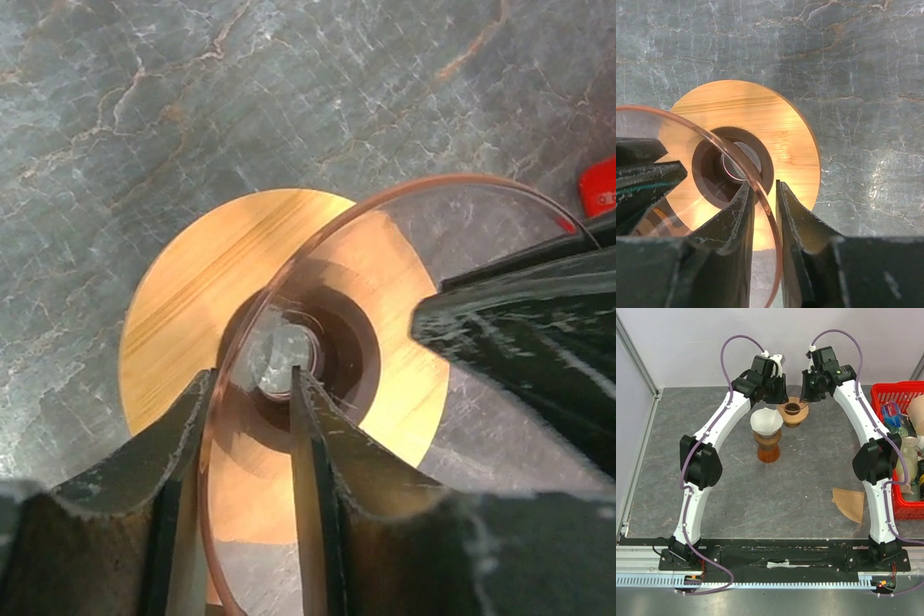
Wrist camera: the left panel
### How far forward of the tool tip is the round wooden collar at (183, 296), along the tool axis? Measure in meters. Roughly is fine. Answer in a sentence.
The along-axis distance from the fingertips to the round wooden collar at (183, 296) works out to 0.03 meters.

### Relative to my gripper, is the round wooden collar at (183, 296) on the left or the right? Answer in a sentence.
Compared with the jaws, the round wooden collar at (183, 296) is off to the left.

